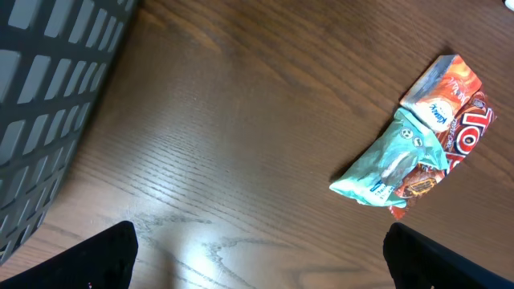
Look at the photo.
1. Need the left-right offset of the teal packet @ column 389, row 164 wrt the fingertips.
14.3 cm to the right.
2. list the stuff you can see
teal packet, orange and white packet, red packet, grey slotted basket, wooden table, black gripper tips
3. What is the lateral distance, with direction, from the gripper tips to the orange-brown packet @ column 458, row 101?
It comes to 21.7 cm to the right.
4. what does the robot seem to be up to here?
maybe putting packets in a basket
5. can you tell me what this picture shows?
a wrist camera view of a dark wooden table with a few crumpled packets on the right, a grey slotted basket on the left and black gripper tips at the bottom.
